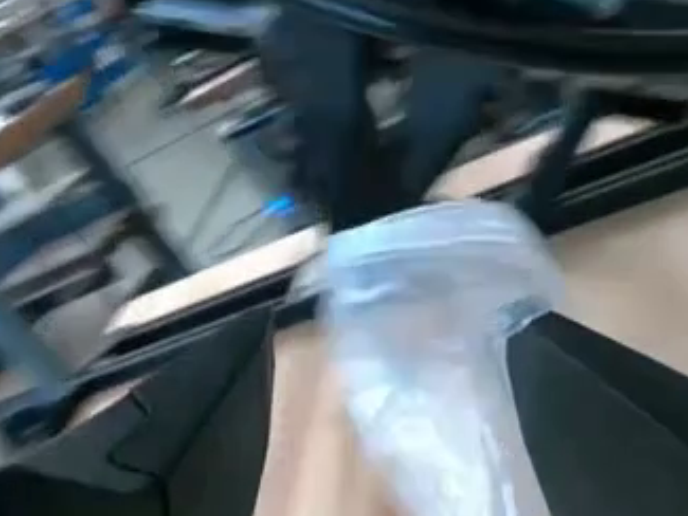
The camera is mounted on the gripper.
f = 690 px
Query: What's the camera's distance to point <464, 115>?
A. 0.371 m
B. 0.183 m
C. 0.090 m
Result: B
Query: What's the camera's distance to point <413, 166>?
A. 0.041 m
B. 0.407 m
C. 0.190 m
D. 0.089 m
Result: C
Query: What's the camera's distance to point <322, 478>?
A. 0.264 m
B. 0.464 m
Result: B
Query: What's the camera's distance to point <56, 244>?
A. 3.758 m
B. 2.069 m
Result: B
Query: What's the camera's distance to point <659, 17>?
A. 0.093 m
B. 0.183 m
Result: B
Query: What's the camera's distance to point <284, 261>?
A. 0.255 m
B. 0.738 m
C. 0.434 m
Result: B
